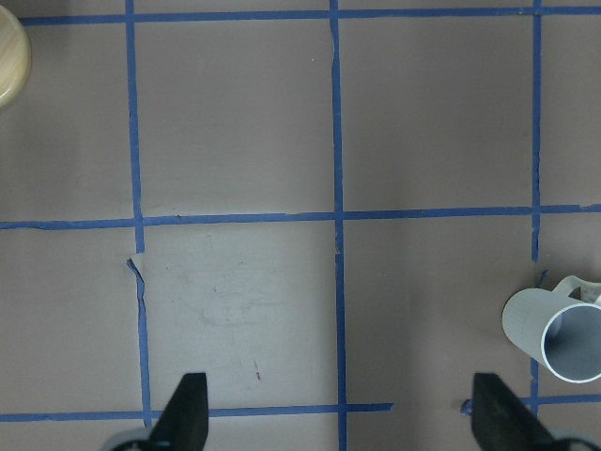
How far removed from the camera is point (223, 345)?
20.85 inches

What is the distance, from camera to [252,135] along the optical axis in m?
0.516

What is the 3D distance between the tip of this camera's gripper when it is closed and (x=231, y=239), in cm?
37.8

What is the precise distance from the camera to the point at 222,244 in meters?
0.523

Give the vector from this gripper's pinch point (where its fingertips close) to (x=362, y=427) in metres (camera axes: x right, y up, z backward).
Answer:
(0.062, -0.191, -0.379)

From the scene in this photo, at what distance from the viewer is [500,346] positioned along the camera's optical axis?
538 millimetres

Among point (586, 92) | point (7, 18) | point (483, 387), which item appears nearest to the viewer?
point (483, 387)

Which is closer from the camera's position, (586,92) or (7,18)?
(7,18)

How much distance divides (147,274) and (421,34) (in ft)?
1.419

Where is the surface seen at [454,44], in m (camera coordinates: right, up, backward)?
(0.179, 0.216, -0.515)

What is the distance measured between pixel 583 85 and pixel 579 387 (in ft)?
1.223

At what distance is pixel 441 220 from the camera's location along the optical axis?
527mm

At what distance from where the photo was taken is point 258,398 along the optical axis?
0.534m

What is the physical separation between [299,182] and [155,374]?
291 mm

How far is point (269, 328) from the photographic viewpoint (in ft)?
1.738

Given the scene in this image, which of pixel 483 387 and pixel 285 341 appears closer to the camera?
pixel 483 387

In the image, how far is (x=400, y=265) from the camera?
529 millimetres

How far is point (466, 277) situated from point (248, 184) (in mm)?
288

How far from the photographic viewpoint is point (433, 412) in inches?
21.28

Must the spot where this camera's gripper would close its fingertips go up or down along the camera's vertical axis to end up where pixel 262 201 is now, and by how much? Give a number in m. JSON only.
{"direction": "up", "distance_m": 0.088}

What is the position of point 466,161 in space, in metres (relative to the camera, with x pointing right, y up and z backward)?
(0.196, 0.079, -0.523)

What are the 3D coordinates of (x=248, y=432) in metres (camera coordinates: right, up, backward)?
(-0.067, -0.253, -0.536)

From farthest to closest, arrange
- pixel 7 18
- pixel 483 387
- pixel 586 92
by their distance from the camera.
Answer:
1. pixel 586 92
2. pixel 7 18
3. pixel 483 387

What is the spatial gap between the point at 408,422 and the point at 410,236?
0.232 meters

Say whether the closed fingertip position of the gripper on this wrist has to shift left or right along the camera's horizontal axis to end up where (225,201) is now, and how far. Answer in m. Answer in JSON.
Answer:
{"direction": "left", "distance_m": 0.105}

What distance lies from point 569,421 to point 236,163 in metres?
0.526
